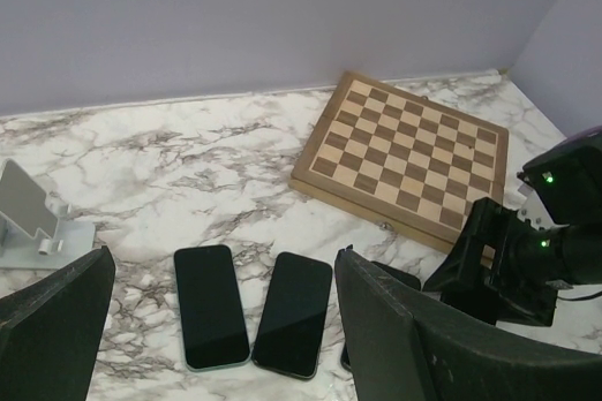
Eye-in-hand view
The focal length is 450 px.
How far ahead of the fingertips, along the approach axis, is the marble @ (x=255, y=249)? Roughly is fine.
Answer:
Still 24 centimetres.
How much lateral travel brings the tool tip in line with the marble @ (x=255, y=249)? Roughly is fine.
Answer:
Around 2 centimetres right.
